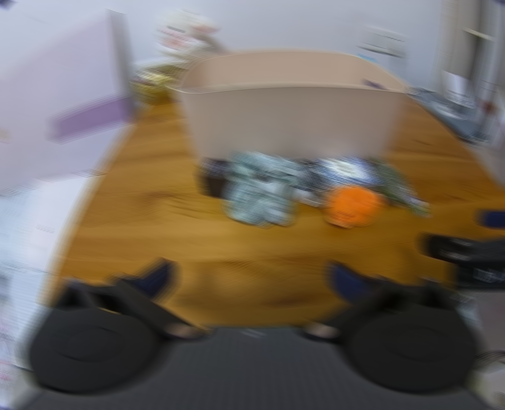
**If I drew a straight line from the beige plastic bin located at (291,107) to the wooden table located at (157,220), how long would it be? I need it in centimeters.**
19.2 cm

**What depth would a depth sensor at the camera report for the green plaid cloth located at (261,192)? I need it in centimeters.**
23.4 cm

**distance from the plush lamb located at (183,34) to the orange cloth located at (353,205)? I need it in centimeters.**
59.6 cm

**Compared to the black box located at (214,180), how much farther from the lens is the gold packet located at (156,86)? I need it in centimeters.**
23.1 cm

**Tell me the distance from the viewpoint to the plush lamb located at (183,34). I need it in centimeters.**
48.4 cm

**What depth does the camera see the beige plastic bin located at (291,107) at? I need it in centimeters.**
22.2 cm

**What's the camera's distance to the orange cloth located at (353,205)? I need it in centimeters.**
22.7 cm

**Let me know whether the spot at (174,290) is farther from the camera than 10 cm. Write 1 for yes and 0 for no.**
1

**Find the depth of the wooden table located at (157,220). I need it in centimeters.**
25.6 cm

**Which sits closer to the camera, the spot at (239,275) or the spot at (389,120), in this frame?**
the spot at (239,275)

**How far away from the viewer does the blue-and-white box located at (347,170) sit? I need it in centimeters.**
26.3 cm

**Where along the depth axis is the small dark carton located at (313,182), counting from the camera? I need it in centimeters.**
24.9 cm

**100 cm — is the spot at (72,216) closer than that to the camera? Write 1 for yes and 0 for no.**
1

